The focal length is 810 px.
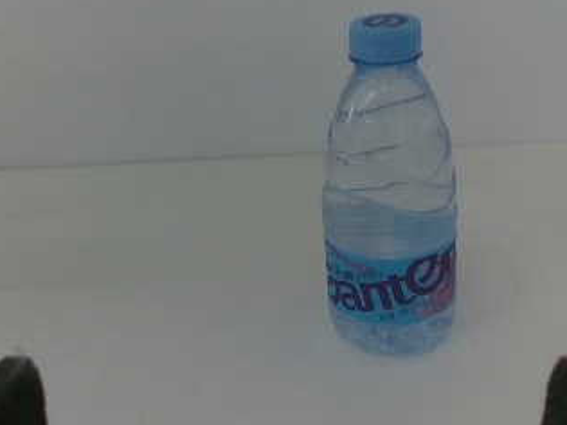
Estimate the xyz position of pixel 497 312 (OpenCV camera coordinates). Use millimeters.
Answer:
(112, 52, 433)

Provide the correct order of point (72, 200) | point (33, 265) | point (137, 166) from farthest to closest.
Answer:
1. point (137, 166)
2. point (72, 200)
3. point (33, 265)

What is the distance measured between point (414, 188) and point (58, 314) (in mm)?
218

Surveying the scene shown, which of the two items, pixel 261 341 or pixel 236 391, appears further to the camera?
pixel 261 341

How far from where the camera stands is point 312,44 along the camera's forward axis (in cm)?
59.5

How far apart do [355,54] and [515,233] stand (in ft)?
0.688

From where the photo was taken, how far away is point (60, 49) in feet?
1.971

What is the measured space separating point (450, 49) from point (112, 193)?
26.9 centimetres

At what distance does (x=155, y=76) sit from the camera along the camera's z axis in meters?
0.609

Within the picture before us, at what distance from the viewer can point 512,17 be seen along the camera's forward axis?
58.3cm

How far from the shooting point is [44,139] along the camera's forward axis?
63.5 centimetres

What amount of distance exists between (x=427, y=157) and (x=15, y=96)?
1.243ft

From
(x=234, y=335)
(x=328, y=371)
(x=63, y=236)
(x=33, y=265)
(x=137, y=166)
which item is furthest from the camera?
(x=137, y=166)

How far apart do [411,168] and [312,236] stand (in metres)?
0.167

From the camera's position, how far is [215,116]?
62.3 cm

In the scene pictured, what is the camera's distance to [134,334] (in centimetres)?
43.5

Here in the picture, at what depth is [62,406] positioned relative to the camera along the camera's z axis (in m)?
0.384

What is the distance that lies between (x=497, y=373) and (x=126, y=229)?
26.7 cm

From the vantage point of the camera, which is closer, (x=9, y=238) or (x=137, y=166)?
(x=9, y=238)

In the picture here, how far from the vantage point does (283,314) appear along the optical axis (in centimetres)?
44.3

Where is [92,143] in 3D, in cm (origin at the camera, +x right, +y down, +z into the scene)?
(-15.1, -5.5, 63.6)

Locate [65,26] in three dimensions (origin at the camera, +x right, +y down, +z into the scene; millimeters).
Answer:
(-161, -137, 592)

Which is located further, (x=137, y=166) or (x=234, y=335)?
(x=137, y=166)
